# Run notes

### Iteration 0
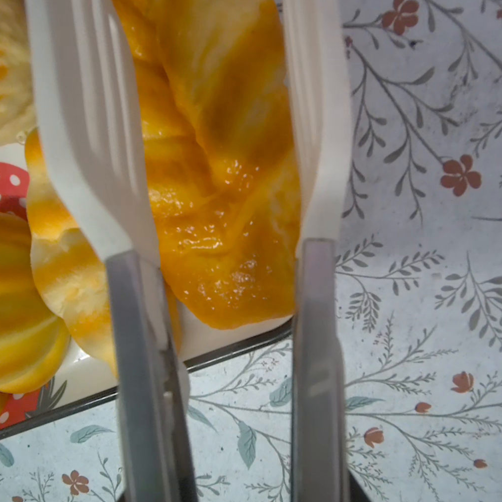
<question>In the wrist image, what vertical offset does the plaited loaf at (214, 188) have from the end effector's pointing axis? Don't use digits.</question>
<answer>Up by fifty-four millimetres.</answer>

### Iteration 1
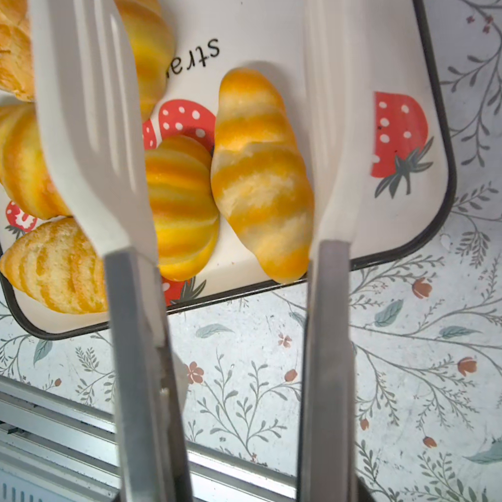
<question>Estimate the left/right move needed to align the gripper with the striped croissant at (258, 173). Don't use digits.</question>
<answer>Right by eleven millimetres.</answer>
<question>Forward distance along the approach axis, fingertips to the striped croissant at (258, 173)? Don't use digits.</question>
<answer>One hundred thirty-eight millimetres.</answer>

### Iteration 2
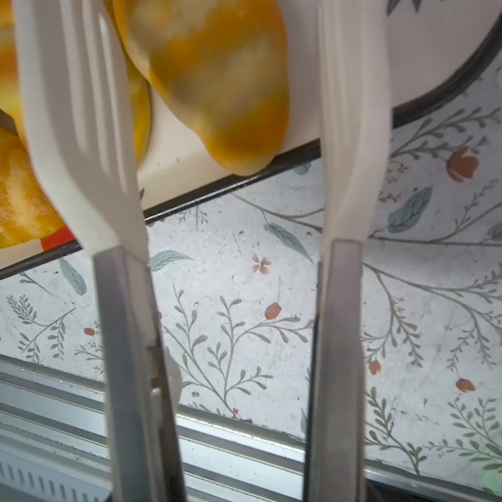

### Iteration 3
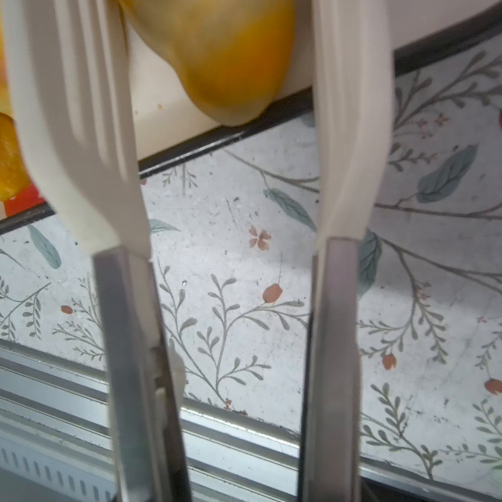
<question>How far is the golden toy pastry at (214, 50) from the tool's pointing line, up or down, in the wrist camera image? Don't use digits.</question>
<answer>Up by ninety-seven millimetres.</answer>

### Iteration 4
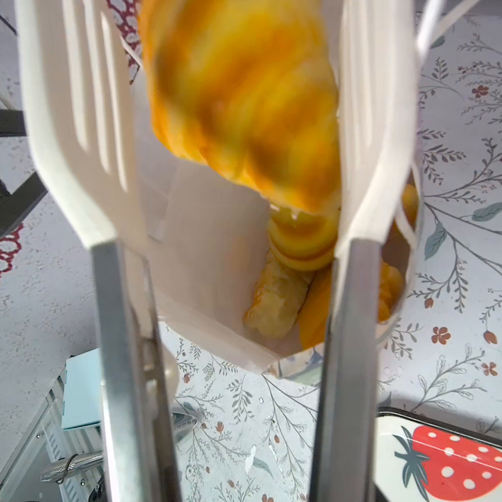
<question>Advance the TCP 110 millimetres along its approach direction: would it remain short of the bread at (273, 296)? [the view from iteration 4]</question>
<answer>Yep.</answer>
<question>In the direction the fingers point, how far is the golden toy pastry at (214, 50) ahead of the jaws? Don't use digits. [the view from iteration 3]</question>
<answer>Forty-five millimetres.</answer>
